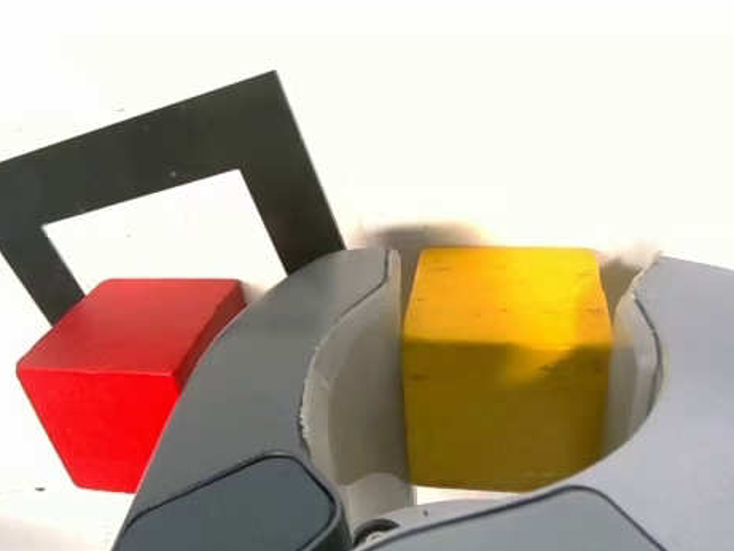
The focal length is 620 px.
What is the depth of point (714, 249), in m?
0.139
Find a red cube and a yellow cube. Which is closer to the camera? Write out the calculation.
Red cube: at (105, 376), depth ≈ 13.5 cm
Yellow cube: at (505, 341), depth ≈ 11.3 cm
Comparison: 11.3 < 13.5
Answer: yellow cube
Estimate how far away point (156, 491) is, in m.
0.073
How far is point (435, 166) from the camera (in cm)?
13.9
